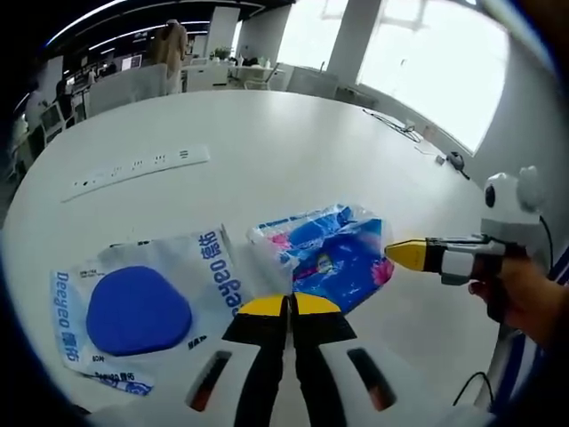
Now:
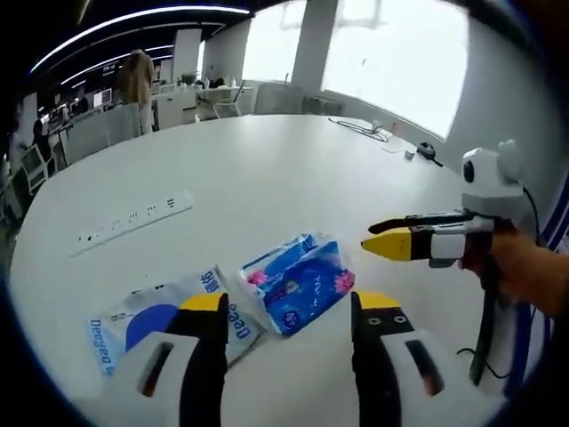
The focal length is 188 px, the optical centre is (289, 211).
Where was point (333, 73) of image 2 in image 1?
[370, 68]
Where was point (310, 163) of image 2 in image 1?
[345, 142]
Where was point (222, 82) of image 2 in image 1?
[256, 61]
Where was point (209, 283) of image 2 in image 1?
[208, 246]
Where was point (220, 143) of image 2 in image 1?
[249, 109]
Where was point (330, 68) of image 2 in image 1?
[367, 63]
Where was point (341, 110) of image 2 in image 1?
[375, 106]
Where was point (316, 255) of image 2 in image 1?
[355, 231]
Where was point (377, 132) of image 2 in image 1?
[410, 131]
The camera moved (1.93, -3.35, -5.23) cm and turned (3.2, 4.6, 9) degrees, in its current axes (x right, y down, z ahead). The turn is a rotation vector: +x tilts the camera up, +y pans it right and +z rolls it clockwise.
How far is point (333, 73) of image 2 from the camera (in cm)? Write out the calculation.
In image 1: (370, 68)
Lens distortion: too large to triangulate
Depth ≈ 196.3 cm
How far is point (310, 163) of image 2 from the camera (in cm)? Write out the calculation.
In image 1: (345, 142)
Lens distortion: too large to triangulate
Depth ≈ 51.8 cm
